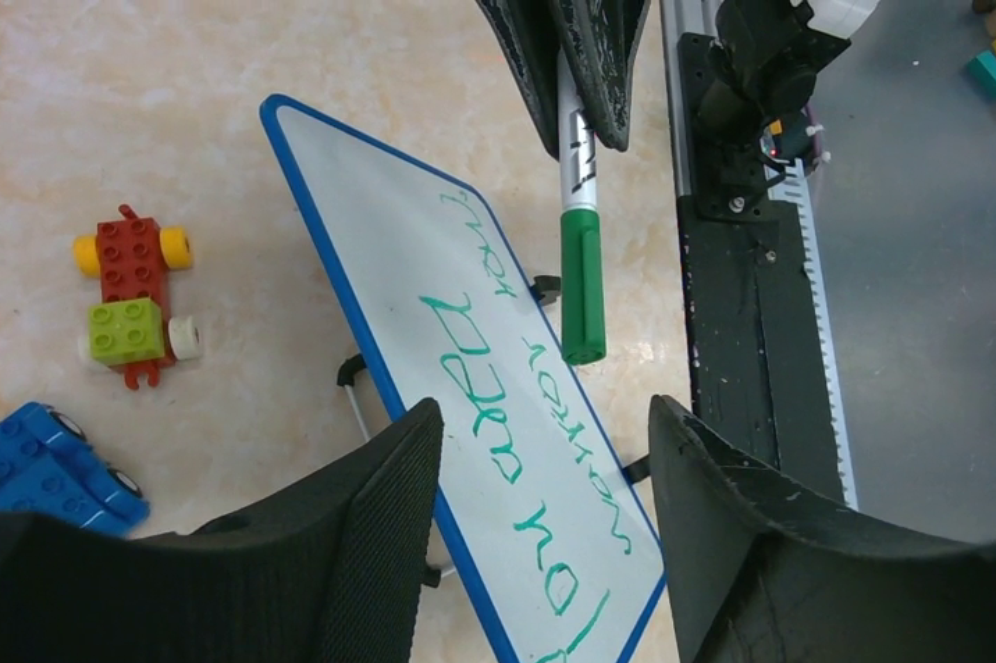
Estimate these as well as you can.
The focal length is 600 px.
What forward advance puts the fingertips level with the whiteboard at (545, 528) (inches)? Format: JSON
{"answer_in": 1.2}
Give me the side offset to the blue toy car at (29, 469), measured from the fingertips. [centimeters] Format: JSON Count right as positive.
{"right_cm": -27.9}
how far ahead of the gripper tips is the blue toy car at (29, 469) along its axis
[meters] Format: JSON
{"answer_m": 0.070}
